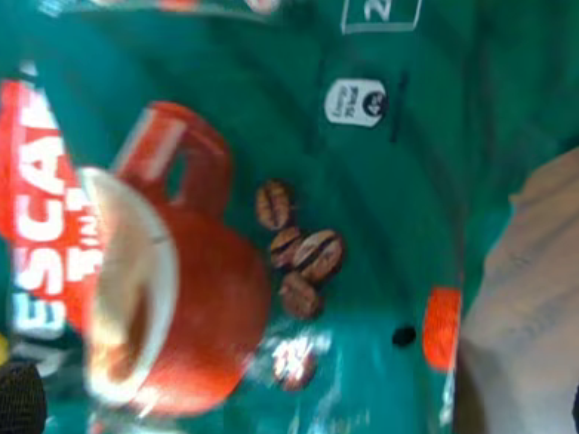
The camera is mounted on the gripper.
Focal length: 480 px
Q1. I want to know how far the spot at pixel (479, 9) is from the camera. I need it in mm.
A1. about 102 mm

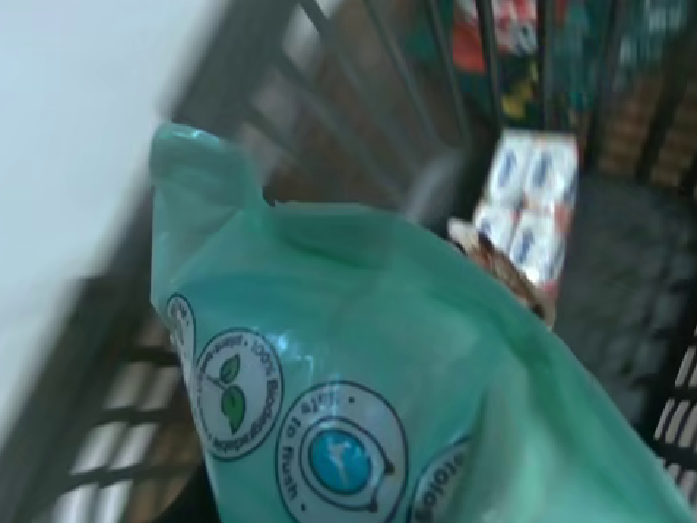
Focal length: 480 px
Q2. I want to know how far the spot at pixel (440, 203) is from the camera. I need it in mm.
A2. about 428 mm

